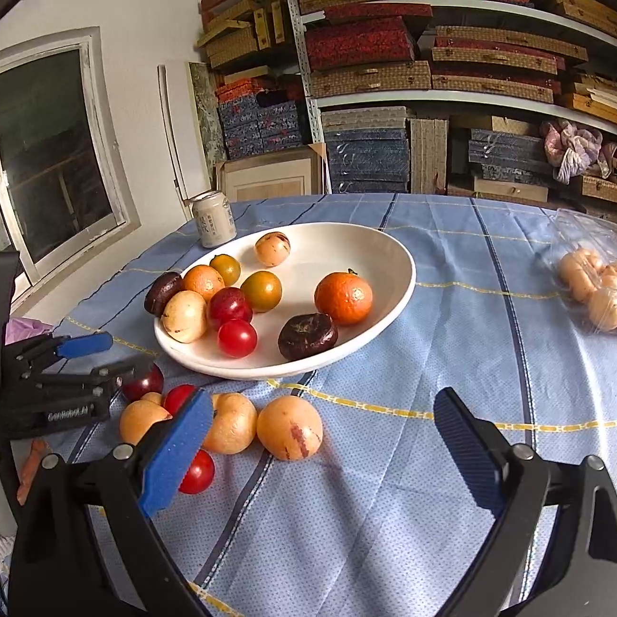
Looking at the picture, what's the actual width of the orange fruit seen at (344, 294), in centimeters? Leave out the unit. 4.4
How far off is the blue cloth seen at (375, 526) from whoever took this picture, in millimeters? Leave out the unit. 119
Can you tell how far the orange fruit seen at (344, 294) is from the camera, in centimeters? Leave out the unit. 21.4
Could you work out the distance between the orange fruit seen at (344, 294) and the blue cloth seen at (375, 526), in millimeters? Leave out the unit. 157
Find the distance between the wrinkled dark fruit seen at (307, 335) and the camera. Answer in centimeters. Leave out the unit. 20.3
